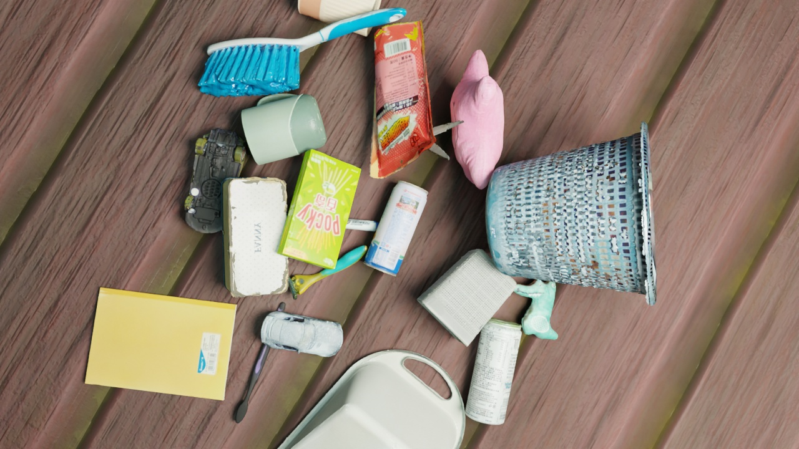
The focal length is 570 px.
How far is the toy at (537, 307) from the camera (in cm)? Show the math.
Edges: (538, 279), (538, 338)
True size: about 8.8 cm
Apparent size = 338 - 279 = 59 px
Distance = focal length * true size / apparent size = 570 * 8.8 / 59 = 85.0 cm
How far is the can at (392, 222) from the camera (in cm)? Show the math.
Edges: (413, 184), (378, 270)
True size: about 13.8 cm
Apparent size = sqrt((413 - 378)^2 + (270 - 184)^2) = 93 px
Distance = focal length * true size / apparent size = 570 * 13.8 / 93 = 84.6 cm
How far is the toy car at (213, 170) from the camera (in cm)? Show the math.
Edges: (224, 129), (205, 233)
True size: about 15.7 cm
Apparent size = sqrt((224 - 205)^2 + (233 - 129)^2) = 106 px
Distance = focal length * true size / apparent size = 570 * 15.7 / 106 = 84.4 cm
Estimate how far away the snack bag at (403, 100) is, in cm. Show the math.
Edges: (407, 22), (401, 169)
True size: about 20.9 cm
Apparent size = sqrt((407 - 401)^2 + (169 - 22)^2) = 147 px
Distance = focal length * true size / apparent size = 570 * 20.9 / 147 = 81.0 cm
